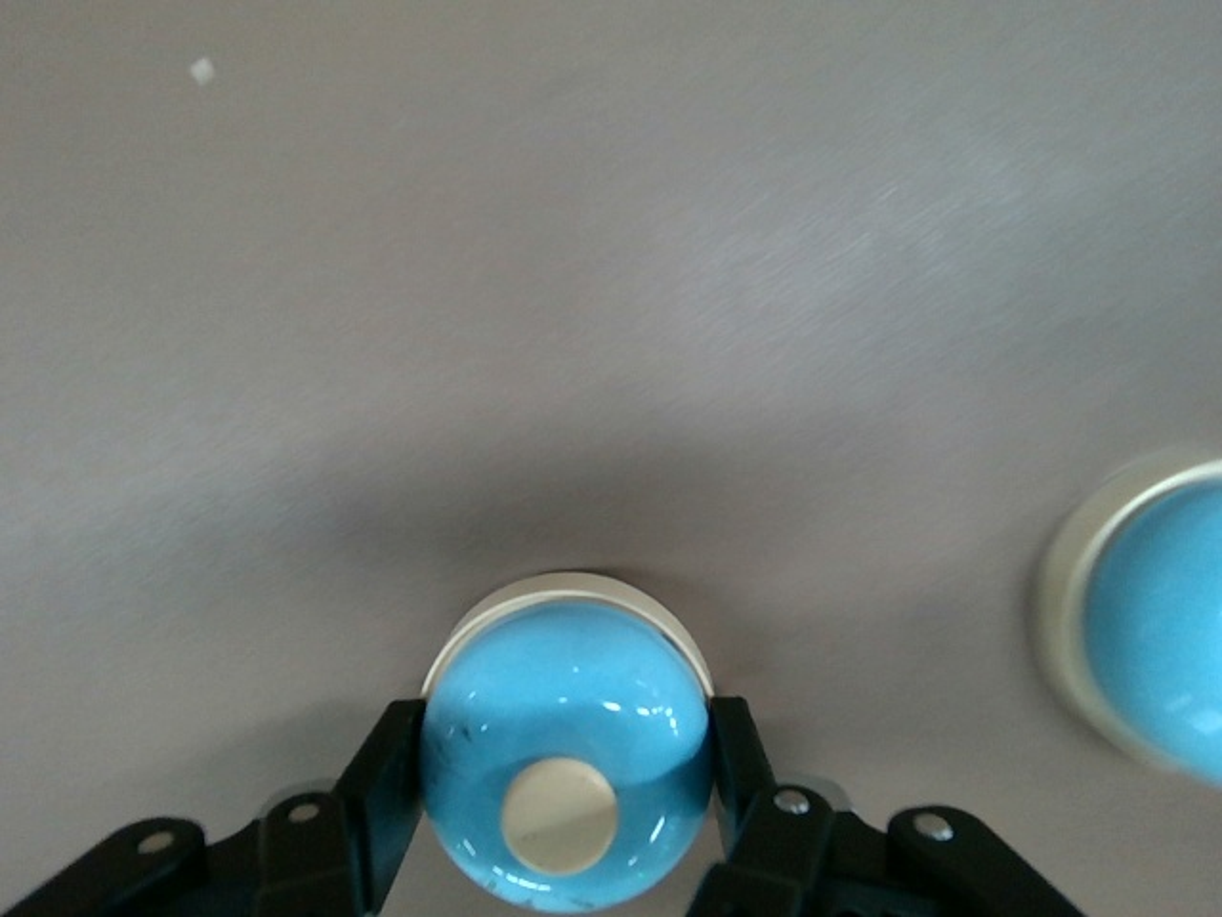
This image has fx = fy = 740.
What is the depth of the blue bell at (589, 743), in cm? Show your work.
Physical size ≈ 5.0 cm
Edge pixels: (422, 743), (709, 743)
Apparent size = 709 - 422 = 287 px
Depth = focal length × physical size / apparent size = 740 × 5.0 / 287 = 12.9 cm
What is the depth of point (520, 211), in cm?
15.7
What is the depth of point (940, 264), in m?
0.15
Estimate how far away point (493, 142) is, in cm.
15.6
